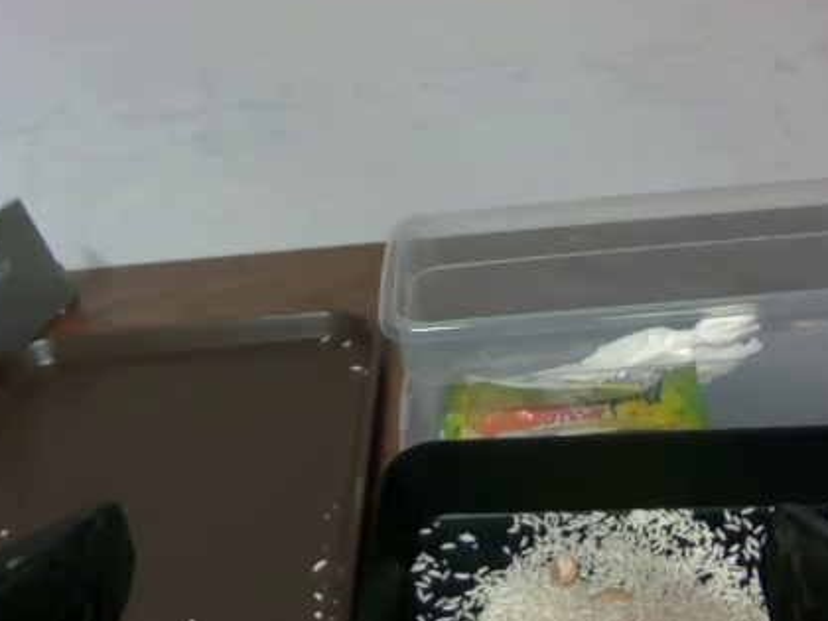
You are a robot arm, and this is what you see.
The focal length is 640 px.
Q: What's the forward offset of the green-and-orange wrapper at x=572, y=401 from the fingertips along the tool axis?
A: approximately 0.206 m
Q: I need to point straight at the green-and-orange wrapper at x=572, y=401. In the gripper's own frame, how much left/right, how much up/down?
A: right 0.067 m, down 0.098 m
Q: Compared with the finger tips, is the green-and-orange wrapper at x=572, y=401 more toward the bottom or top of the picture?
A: top
